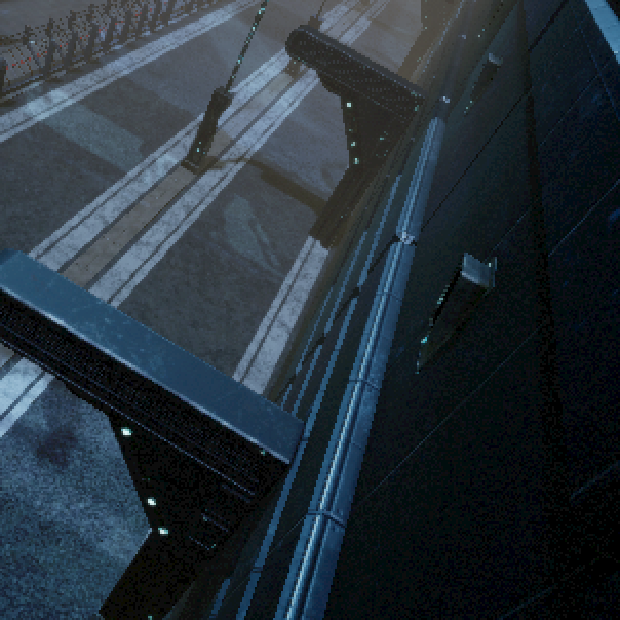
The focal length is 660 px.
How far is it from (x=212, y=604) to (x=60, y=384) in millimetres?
6589

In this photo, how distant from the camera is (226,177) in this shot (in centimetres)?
1908

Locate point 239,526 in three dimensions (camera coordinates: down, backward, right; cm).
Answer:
(224, -690, -77)

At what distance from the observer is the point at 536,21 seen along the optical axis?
7.36 m

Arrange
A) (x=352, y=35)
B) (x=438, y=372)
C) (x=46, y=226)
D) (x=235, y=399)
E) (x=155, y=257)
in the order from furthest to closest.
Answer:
(x=352, y=35)
(x=155, y=257)
(x=46, y=226)
(x=235, y=399)
(x=438, y=372)

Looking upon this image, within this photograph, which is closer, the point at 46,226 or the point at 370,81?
the point at 46,226

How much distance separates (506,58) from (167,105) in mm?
13598

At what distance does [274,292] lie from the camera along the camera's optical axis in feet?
53.4

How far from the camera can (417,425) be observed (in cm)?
436

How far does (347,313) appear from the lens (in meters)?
8.37

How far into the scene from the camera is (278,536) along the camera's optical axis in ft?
16.9

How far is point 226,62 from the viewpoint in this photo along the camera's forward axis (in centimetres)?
2517

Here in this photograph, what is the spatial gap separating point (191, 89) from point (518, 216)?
63.9ft

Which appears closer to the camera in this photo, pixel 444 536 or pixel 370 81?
pixel 444 536

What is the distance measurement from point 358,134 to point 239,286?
5.06 metres

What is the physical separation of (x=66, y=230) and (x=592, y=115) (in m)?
12.6

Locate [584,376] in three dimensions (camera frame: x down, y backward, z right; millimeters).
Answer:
(219, -2392, 904)

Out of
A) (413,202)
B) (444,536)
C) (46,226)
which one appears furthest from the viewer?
(46,226)

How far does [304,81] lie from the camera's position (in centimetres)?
2747

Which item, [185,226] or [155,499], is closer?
[155,499]

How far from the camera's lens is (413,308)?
623cm

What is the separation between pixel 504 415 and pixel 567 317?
0.75 metres

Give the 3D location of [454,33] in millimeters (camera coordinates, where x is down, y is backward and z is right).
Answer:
(-8119, -19671, 4111)
